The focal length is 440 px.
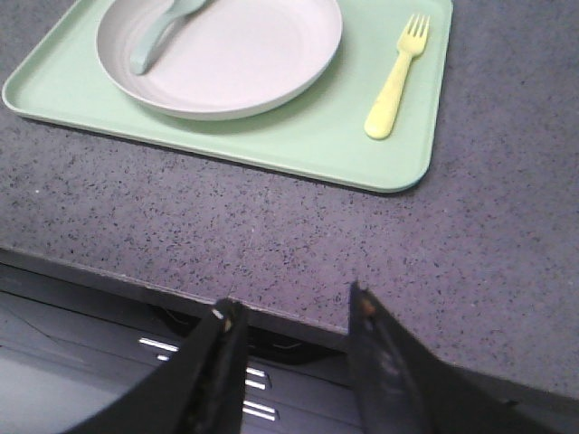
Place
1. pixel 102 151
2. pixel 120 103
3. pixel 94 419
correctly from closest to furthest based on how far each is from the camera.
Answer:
pixel 94 419 → pixel 102 151 → pixel 120 103

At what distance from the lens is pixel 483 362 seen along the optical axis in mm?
273

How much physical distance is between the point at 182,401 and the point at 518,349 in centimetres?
26.7

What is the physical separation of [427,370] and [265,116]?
33.1 centimetres

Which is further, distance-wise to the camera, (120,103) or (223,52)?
(223,52)

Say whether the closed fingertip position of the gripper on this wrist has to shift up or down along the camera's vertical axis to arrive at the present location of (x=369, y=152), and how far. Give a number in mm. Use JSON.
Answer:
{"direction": "up", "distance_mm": 76}

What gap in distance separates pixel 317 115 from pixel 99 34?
0.698 ft

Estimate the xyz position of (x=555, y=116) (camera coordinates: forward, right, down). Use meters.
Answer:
(0.380, 0.227, -0.076)

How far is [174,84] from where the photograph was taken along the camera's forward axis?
1.336ft

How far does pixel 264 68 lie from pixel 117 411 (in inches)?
15.19

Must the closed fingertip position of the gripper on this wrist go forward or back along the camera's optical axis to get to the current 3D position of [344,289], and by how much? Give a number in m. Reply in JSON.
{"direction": "forward", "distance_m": 0.184}

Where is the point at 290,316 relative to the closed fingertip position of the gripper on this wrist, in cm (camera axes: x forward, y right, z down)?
(17.4, 0.0, 4.0)

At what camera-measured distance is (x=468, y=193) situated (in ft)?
1.115

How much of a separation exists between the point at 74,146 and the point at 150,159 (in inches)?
2.69

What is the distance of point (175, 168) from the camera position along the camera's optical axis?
14.24 inches

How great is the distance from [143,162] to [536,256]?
304mm

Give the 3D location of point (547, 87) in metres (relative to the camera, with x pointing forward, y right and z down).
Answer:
(0.399, 0.232, -0.106)

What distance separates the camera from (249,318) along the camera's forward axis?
12.16 inches

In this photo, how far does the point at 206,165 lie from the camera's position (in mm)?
364

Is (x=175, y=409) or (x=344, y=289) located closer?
(x=175, y=409)

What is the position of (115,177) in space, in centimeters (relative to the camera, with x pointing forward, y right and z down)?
(35.8, -13.7, -2.3)

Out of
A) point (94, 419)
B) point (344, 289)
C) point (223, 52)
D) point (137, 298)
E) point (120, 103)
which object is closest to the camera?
point (94, 419)

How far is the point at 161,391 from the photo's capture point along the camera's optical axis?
0.238 ft

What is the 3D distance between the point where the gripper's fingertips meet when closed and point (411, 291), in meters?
0.201

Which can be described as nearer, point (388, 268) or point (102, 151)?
point (388, 268)

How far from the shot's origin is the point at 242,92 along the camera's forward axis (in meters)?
0.401

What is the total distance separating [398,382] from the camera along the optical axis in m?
0.074
